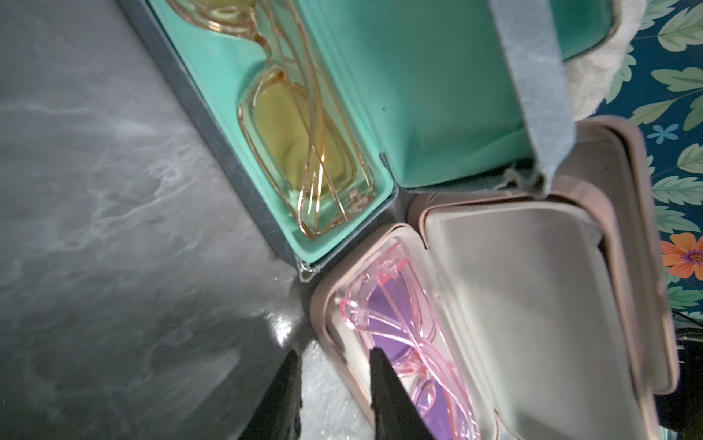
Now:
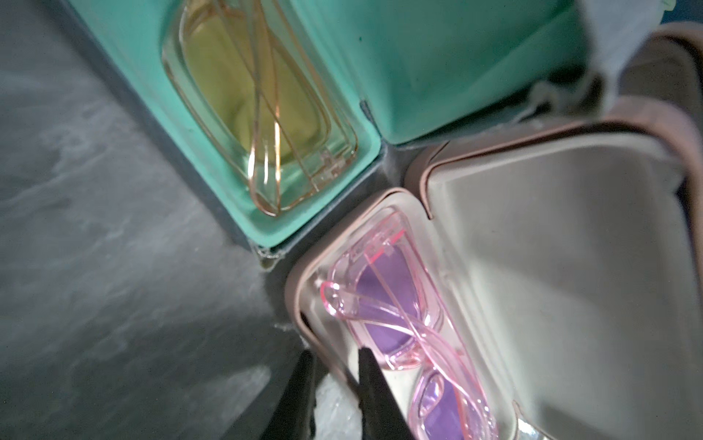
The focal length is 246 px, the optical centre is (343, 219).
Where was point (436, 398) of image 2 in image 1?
[428, 406]
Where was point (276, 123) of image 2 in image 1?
[320, 165]
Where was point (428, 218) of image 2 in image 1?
[425, 248]
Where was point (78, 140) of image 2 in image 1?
[173, 172]
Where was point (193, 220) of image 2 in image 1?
[247, 238]
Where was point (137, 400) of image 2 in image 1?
[195, 382]
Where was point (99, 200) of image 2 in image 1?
[183, 219]
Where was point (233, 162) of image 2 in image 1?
[281, 192]
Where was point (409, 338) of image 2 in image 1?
[407, 349]
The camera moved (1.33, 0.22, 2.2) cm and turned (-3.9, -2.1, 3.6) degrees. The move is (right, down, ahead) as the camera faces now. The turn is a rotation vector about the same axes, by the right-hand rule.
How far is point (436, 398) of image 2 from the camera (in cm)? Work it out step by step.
In image 1: (428, 406)
Lens distortion: small, but non-square pixels can throw off triangulation
Depth by eye ≈ 12.1 cm
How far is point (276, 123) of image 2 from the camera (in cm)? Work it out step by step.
In image 1: (320, 165)
Lens distortion: small
With the camera's turn undone = (320, 165) rotated by (3.9, 2.1, -3.6) degrees = (325, 149)
Shift in x = 325 - 276 = 49 px
Pixels from centre = 325 - 343 = -18 px
Depth = (focal length × move right - pixels from centre × move ahead) / shift = (246 × 1.33 - (-18) × 2.2) / 49 = (327.18 - (-39.6)) / 49 = 366.78 / 49 = 7.5 cm
